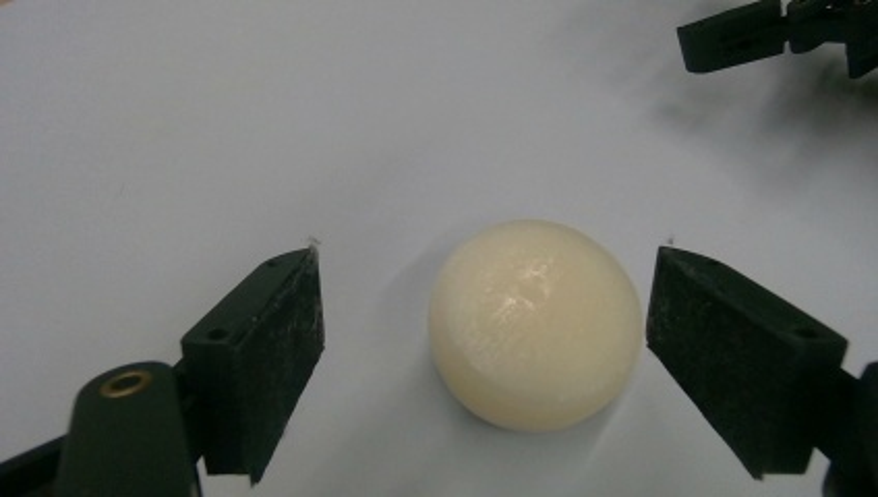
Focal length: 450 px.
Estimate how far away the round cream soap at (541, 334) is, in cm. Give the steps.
Physical size ≈ 6.4 cm
Opposite edges: (457, 250), (608, 401)
Apparent size = √((608 − 457)² + (401 − 250)²) = 214 px
Distance = focal length × physical size ÷ apparent size = 450 × 6.4 ÷ 214 = 13.5 cm
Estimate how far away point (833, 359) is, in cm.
6.3
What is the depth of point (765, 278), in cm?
18.3
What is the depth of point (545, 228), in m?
0.153
